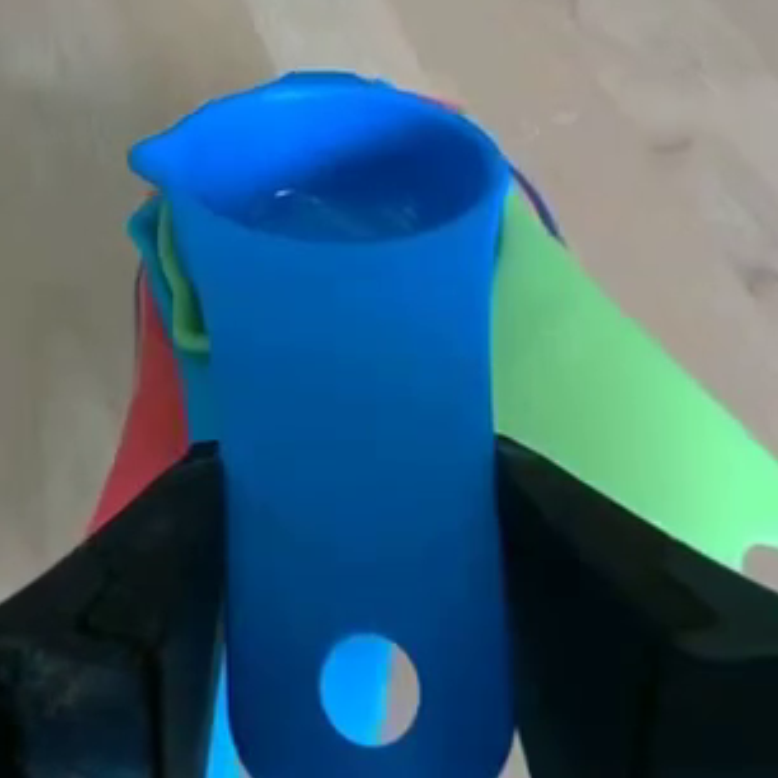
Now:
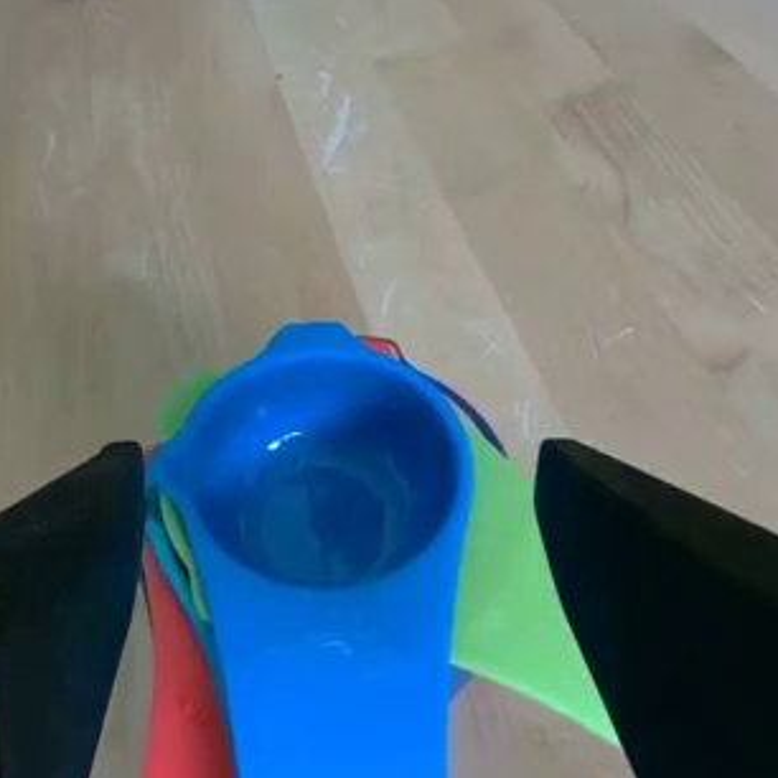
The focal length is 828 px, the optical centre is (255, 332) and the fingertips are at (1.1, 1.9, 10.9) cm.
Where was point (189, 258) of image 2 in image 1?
[101, 59]
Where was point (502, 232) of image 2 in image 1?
[437, 16]
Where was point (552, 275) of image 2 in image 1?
[490, 60]
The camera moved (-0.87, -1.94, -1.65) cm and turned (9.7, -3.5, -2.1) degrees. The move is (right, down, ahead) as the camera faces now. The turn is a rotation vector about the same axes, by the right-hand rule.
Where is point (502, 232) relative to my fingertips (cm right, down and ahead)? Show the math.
In image 1: (437, 16)
Lens distortion: small
Corrected for the turn = (437, 16) rotated by (-9.7, 3.5, 2.1) degrees = (490, 172)
Parallax in y = 172 - 232 = -60 px
Pixels from centre = 172 - 332 = -160 px
Depth = (focal length * move down - pixels from centre * move ahead) / parallax = (828 * (-1.94) - (-160) * (-1.65)) / (-60) = (-1606.32 - 264) / (-60) = -1870.32 / (-60) = 31.2 cm
Right of the camera = (x - centre x) * depth / focal length = (502 - 255) * 31.2 / 828 = 9.3 cm
Down from the camera = (y - centre y) * depth / focal length = (232 - 332) * 31.2 / 828 = -3.8 cm
From the fingertips = (right, down, depth) - fingertips = (9.3, -3.8, 31.2) - (1.1, 1.9, 10.9) = (8.2, -5.7, 20.3) cm
Would closing now pinch that exact spot? no
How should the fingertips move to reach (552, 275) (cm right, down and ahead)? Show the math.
In image 1: (490, 60)
Lens distortion: small
Corrected for the turn = (490, 60) rotated by (-9.7, 3.5, 2.1) degrees = (543, 214)
Parallax in y = 214 - 275 = -61 px
Pixels from centre = 214 - 332 = -118 px
Depth = (focal length * move down - pixels from centre * move ahead) / parallax = (828 * (-1.94) - (-118) * (-1.65)) / (-61) = (-1606.32 - 194.7) / (-61) = -1801.02 / (-61) = 29.5 cm
Right of the camera = (x - centre x) * depth / focal length = (552 - 255) * 29.5 / 828 = 10.6 cm
Down from the camera = (y - centre y) * depth / focal length = (275 - 332) * 29.5 / 828 = -2.0 cm
From the fingertips = (right, down, depth) - fingertips = (10.6, -2.0, 29.5) - (1.1, 1.9, 10.9) = (9.5, -3.9, 18.6) cm
Would closing now pinch that exact spot? no
